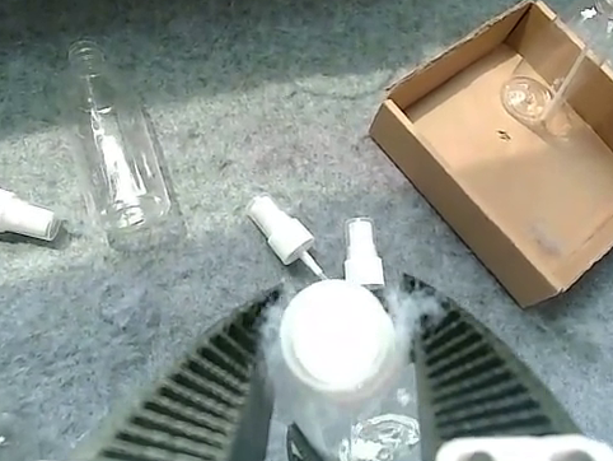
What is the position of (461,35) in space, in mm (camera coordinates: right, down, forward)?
(116, -147, 424)

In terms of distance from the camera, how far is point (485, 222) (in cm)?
33.7

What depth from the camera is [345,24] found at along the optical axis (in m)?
0.41

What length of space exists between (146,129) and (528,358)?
0.27 metres

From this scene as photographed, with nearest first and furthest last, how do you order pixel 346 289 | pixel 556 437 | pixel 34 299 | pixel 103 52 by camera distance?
pixel 556 437
pixel 346 289
pixel 34 299
pixel 103 52

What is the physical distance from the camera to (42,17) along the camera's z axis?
14.68 inches

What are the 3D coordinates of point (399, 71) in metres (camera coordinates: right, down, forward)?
(0.067, -0.113, 0.404)

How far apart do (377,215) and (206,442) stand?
28.3 centimetres

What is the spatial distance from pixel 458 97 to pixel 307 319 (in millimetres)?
327

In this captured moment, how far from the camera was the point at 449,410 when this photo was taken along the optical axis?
91 millimetres

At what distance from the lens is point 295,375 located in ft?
0.37

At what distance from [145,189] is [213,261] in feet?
0.20

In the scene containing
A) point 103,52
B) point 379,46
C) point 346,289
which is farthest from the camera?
point 379,46

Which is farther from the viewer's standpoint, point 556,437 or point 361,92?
point 361,92

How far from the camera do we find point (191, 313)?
32.3 centimetres

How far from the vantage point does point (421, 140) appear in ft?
1.11

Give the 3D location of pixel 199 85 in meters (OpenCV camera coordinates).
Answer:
(-0.070, -0.094, 0.374)

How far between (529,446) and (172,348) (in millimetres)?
261

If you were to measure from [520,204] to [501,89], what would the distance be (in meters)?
0.09

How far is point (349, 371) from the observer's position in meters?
0.11

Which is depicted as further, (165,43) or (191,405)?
(165,43)

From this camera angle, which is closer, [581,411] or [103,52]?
[581,411]

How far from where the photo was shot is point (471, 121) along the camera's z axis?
0.40 m
